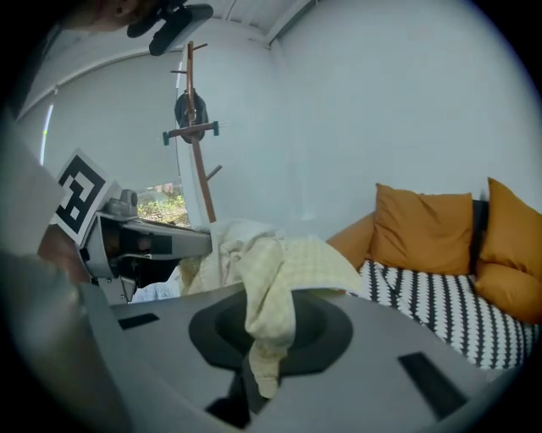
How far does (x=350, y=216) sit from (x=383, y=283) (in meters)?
0.637

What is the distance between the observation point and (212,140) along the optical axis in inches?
33.82

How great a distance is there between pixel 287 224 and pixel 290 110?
1.182m

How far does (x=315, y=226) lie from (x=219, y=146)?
1.091m

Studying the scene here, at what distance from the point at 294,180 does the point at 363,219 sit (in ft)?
2.731

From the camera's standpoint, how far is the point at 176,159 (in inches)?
35.03

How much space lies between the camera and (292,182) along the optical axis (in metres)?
1.277

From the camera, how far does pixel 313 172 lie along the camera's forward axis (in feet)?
3.454

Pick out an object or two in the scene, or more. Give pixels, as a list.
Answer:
- garment [279, 262]

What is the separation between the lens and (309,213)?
3.969 ft

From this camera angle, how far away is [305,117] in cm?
95.3

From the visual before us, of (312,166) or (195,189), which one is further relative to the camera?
(312,166)

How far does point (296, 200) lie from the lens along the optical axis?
129.7cm

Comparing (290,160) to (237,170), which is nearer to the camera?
(237,170)

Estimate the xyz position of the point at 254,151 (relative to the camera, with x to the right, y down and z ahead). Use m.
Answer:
(-0.167, -0.581, 1.045)

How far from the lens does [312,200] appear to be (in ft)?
3.773

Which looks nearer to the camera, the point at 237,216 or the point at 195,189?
the point at 195,189

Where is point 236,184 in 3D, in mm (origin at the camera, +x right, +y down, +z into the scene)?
(-304, -272, 1015)
